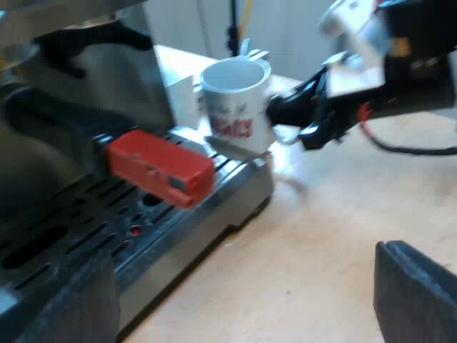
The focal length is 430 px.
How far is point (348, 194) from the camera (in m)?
0.474
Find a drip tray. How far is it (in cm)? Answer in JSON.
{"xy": [178, 221], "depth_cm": 36.1}
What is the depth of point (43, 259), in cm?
32.8
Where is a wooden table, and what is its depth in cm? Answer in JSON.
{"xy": [320, 235], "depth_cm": 42.0}
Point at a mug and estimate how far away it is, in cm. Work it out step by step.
Location: (235, 100)
Edges: (203, 107), (266, 105)
Apparent size = sqrt((266 - 203)^2 + (107 - 105)^2) = 63 px
Physical size: about 7.3 cm
Depth = focal length * physical size / apparent size = 430 * 7.3 / 63 = 49.8 cm
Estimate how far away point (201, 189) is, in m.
0.178
